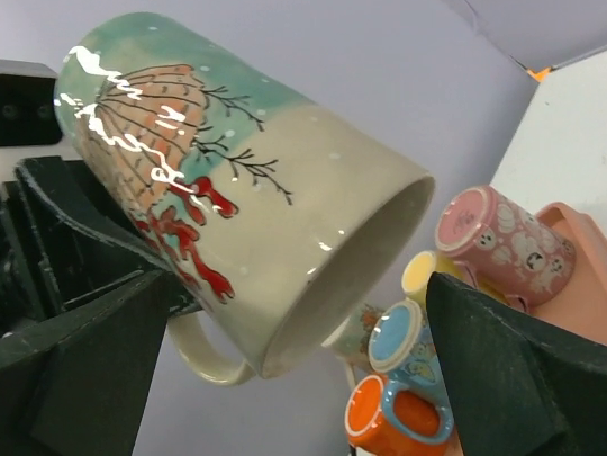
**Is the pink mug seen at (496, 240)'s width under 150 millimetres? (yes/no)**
yes

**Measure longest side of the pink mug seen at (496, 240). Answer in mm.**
140 millimetres

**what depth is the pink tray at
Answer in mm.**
400 millimetres

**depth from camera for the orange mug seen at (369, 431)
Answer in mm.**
455 millimetres

